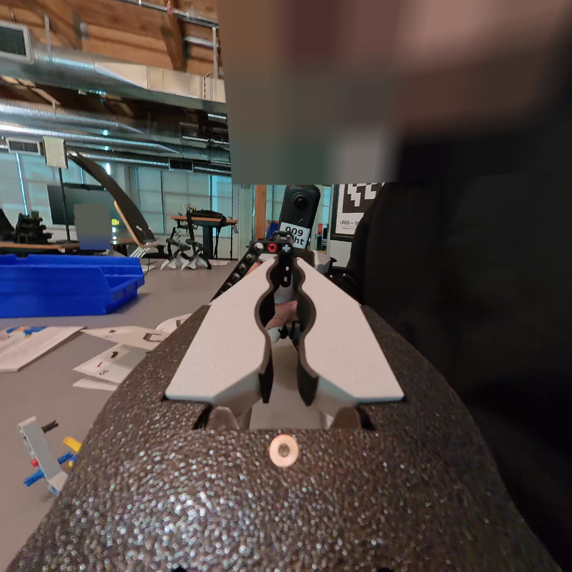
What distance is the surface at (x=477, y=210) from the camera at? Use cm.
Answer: 22.3 cm
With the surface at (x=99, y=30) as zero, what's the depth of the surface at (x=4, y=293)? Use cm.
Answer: -267.9 cm
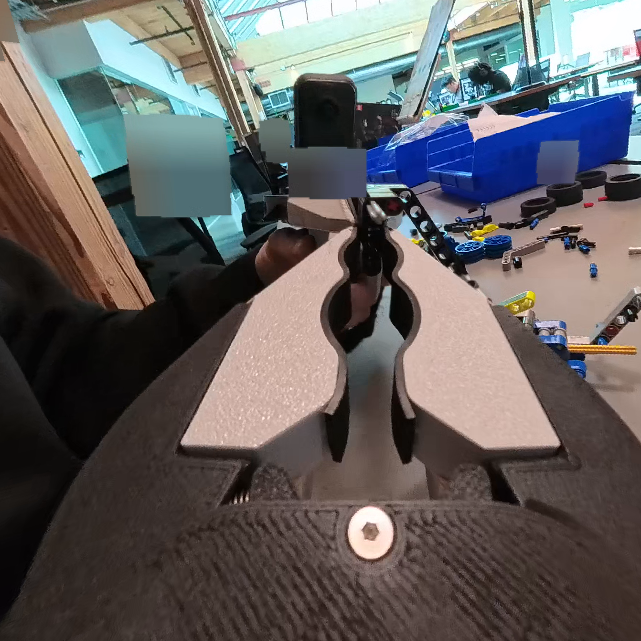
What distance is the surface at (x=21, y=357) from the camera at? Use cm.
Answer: 31.2 cm
